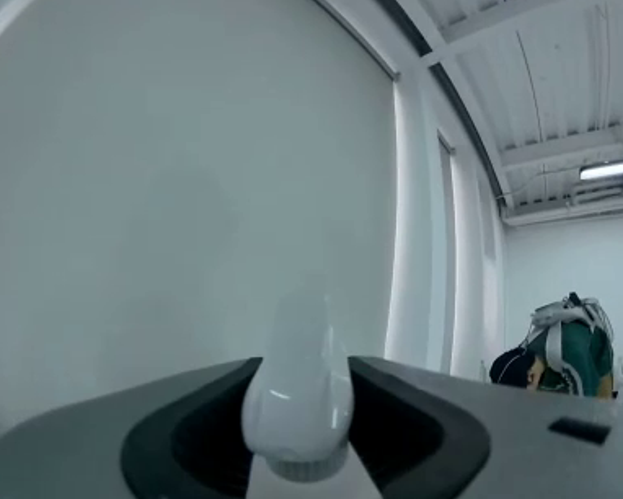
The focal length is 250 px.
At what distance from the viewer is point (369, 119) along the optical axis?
3.542 ft

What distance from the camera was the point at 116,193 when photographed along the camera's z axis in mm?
415

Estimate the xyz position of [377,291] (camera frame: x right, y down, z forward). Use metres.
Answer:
(0.280, 0.177, 1.017)

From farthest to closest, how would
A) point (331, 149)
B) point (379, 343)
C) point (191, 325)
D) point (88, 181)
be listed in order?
1. point (379, 343)
2. point (331, 149)
3. point (191, 325)
4. point (88, 181)

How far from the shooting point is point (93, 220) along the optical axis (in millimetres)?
383

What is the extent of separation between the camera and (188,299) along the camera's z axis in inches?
20.01

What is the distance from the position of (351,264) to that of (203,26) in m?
0.93

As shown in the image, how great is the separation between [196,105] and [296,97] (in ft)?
1.22

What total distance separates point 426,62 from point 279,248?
5.366 feet

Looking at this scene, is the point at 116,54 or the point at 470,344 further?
the point at 470,344

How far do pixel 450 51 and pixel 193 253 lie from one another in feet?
6.08

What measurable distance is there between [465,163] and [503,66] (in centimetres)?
87.8

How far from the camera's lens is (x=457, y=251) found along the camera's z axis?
1853mm

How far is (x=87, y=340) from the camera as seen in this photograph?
0.36 metres

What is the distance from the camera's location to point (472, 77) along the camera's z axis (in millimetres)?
1517

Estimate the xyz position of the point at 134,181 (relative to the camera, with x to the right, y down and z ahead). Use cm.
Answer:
(-37.2, -14.2, 43.9)

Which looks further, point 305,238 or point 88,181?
point 305,238

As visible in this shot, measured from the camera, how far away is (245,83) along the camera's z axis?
0.63m

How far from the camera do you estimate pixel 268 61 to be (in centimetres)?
69.2

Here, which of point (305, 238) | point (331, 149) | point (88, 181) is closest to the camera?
point (88, 181)

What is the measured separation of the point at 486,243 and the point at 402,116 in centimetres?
176.2

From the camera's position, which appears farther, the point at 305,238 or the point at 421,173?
the point at 421,173

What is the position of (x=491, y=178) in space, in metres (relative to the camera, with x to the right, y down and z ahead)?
(2.189, -0.851, 2.539)
